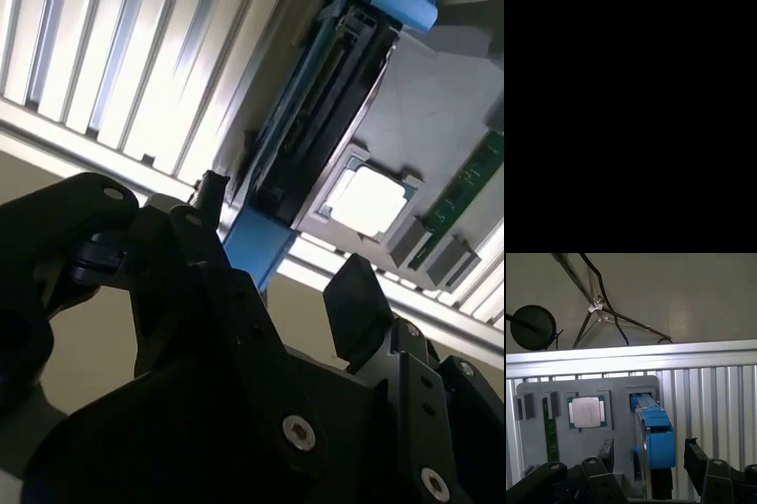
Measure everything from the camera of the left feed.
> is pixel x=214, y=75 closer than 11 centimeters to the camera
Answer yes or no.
no
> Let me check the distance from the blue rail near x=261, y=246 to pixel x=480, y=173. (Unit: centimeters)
~19.3 centimeters
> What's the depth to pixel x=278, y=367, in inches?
Around 3.0 inches.
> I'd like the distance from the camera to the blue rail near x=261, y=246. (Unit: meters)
The camera is 0.145 meters from the blue rail near x=261, y=246.
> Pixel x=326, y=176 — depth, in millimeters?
The depth is 137 millimeters.
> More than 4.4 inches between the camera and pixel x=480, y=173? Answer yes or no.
yes
